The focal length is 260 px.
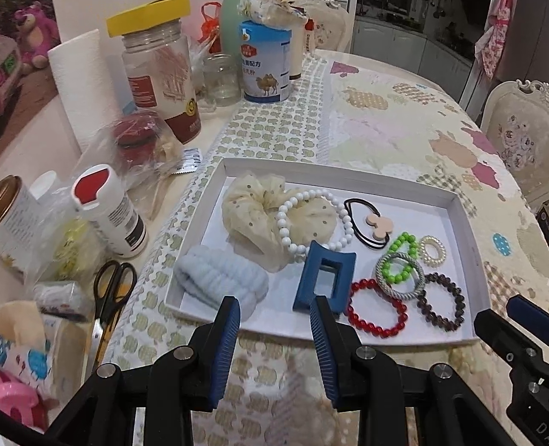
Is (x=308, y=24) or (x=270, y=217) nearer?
(x=270, y=217)

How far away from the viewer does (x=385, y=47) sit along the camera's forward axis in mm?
2441

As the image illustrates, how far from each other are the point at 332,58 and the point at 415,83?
0.287 m

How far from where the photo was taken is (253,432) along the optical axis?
17.2 cm

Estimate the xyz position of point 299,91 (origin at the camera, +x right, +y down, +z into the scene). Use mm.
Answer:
(55, -301, 541)

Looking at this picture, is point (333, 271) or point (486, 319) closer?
point (486, 319)

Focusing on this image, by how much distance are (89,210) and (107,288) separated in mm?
95

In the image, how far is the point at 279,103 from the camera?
0.499 m

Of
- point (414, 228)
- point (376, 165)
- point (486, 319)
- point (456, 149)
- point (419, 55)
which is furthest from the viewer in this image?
point (419, 55)

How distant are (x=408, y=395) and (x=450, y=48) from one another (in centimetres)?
315.7

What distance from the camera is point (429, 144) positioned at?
434 millimetres

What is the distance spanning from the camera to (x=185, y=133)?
16.06 inches

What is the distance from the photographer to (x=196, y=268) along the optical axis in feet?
0.731

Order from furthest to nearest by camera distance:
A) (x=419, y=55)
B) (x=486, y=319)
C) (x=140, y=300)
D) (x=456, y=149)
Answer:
1. (x=419, y=55)
2. (x=456, y=149)
3. (x=140, y=300)
4. (x=486, y=319)

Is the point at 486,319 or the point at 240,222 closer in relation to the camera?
the point at 486,319

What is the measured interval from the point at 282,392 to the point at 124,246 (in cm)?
22.5

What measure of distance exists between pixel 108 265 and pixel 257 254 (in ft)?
0.597

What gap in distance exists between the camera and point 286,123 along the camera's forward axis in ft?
1.468

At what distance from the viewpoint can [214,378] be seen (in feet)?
0.233

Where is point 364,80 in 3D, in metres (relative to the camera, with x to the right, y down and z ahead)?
(0.246, -0.395, 0.615)

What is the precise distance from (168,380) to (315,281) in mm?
185

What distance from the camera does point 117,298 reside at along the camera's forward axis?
0.245 metres

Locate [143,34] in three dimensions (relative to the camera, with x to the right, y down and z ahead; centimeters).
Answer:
(-18.3, -26.8, 26.2)
